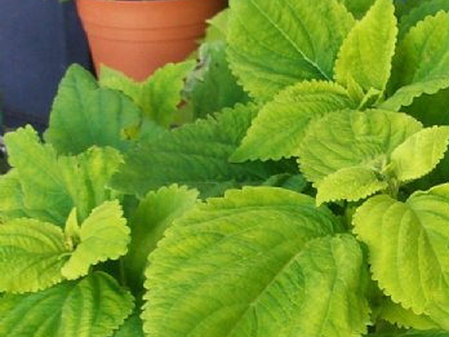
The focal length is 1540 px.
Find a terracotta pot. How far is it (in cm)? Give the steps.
Pixel: (146, 30)
Edge pixels: (88, 39), (225, 7)
Span in pixels = √((225 - 88)² + (39 - 7)²) = 141 px
Physical span ≈ 18.7 cm
Depth = focal length · physical span / span in pixels = 1540 · 18.7 / 141 = 204.2 cm
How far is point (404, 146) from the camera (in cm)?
78.1
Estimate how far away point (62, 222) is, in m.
0.856
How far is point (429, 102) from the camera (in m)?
0.863
